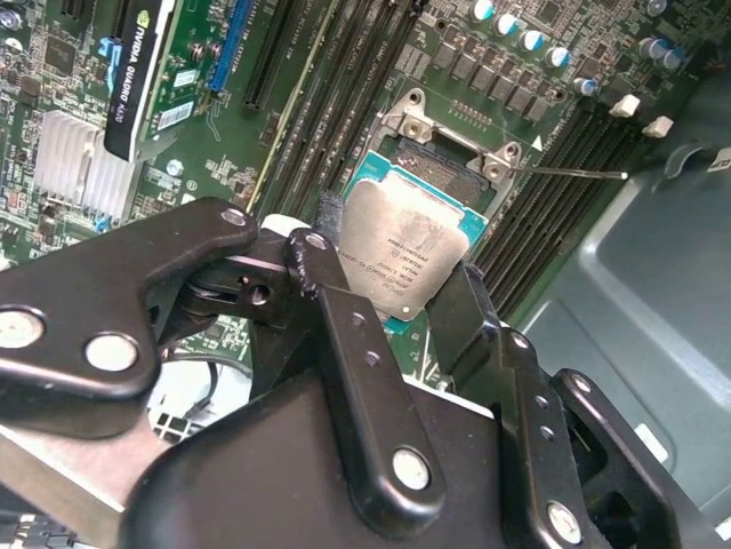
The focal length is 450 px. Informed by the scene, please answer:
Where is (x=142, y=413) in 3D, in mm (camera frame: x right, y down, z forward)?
(-30, 19, 62)

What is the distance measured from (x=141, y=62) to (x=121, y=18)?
0.236ft

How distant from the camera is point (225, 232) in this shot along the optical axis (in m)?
0.096

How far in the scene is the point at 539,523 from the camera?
6.4cm

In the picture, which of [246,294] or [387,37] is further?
[387,37]

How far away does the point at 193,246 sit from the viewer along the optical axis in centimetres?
8.7

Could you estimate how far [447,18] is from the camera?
0.663ft

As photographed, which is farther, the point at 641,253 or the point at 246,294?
the point at 641,253

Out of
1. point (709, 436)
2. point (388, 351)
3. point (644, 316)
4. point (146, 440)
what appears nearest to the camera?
point (146, 440)

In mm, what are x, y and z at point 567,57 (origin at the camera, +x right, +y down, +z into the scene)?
(92, -97, 203)

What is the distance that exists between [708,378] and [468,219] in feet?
0.352

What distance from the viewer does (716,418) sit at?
5.98 inches

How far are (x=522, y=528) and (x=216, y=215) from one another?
0.269 ft

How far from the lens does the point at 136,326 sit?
0.064m

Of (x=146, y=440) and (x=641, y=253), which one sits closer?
(x=146, y=440)

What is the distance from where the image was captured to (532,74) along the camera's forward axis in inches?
8.37

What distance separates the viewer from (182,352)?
275 millimetres

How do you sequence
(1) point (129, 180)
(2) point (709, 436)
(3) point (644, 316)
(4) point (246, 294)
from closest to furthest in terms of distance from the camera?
(4) point (246, 294) → (2) point (709, 436) → (3) point (644, 316) → (1) point (129, 180)

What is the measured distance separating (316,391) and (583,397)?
0.069 metres

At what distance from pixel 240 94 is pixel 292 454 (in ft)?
0.639

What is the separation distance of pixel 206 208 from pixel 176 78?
8.5 centimetres

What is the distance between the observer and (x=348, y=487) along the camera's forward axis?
6.1 cm

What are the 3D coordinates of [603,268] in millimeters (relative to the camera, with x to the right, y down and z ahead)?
(125, -2, 234)
